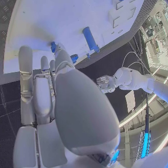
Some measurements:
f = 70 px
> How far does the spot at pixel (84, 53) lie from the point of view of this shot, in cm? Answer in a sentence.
The spot at pixel (84, 53) lies at roughly 30.6 centimeters from the camera.
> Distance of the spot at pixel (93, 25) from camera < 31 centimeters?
yep
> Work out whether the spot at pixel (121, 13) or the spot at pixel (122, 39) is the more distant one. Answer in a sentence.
Of the two, the spot at pixel (121, 13) and the spot at pixel (122, 39), the farther is the spot at pixel (122, 39).
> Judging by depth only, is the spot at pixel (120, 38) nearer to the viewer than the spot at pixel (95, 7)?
nope
